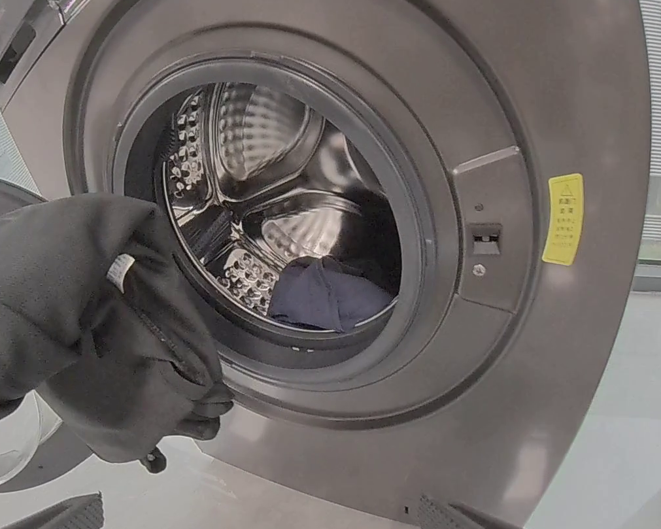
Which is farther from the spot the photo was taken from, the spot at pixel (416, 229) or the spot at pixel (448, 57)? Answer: The spot at pixel (416, 229).
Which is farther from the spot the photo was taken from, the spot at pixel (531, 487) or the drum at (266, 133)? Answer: The drum at (266, 133).
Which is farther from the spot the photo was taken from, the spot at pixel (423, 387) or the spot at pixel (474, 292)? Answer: The spot at pixel (423, 387).
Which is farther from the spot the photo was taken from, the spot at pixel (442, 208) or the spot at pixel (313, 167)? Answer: The spot at pixel (313, 167).
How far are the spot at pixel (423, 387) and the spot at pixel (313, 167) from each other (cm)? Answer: 37.5cm.
